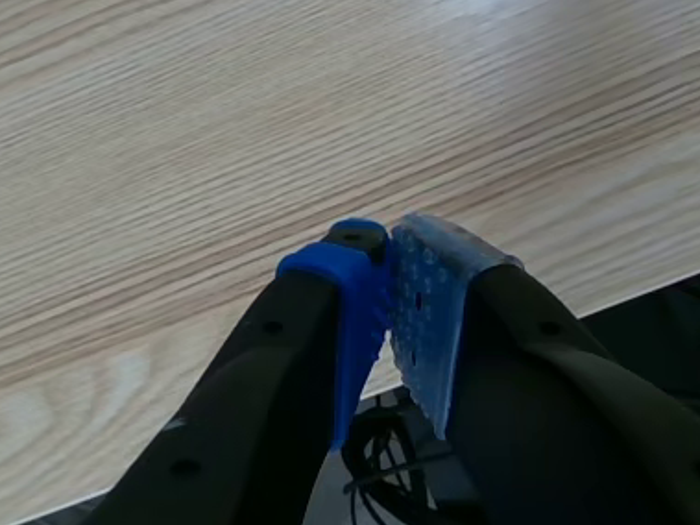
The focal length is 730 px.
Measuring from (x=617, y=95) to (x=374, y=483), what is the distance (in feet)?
1.045

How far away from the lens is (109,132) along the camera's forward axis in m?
0.209

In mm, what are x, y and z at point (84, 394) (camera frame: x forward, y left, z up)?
(205, 75, -37)

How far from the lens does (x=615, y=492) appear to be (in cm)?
7.2

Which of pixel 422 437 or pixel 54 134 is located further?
pixel 422 437

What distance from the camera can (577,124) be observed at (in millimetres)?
194

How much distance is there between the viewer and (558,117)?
194 mm

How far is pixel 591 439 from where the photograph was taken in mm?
76

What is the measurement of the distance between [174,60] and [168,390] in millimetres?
95

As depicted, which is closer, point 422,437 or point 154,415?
point 154,415

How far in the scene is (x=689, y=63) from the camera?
0.628 feet

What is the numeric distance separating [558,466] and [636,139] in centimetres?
13.4

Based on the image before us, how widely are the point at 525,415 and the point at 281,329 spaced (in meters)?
0.031

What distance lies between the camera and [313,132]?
202mm

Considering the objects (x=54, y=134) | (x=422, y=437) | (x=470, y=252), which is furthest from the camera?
(x=422, y=437)

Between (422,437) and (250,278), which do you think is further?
(422,437)

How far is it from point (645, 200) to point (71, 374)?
164mm

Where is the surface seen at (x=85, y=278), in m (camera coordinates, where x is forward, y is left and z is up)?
(0.207, 0.076, -0.004)

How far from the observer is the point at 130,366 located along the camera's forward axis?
8.02 inches

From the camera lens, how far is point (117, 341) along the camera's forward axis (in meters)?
0.205

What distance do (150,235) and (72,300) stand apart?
29 mm

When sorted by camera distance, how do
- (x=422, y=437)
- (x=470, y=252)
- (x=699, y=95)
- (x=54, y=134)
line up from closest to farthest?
(x=470, y=252) < (x=699, y=95) < (x=54, y=134) < (x=422, y=437)

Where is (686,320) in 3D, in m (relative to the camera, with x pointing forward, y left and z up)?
(0.405, -0.185, -0.032)
